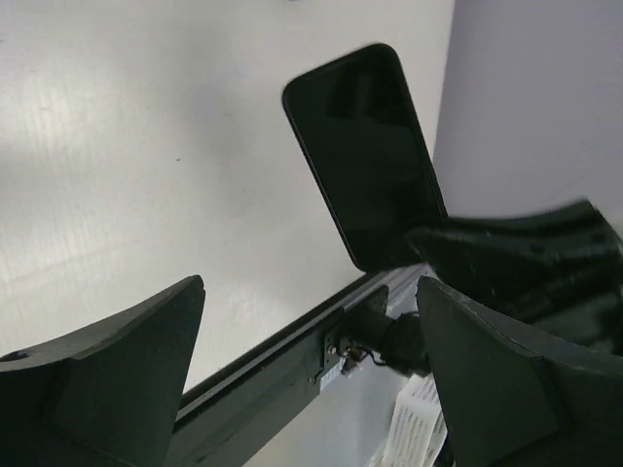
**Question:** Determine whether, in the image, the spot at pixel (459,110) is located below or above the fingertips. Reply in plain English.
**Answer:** In the image, the spot at pixel (459,110) is above the fingertips.

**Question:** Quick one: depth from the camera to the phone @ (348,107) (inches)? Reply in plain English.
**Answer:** The distance from the camera to the phone is 9.0 inches.

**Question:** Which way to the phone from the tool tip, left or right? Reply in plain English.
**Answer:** To reach the phone, the hand has to go right.

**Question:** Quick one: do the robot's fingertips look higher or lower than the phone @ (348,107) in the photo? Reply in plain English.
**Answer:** The robot's fingertips are lower in the photo.

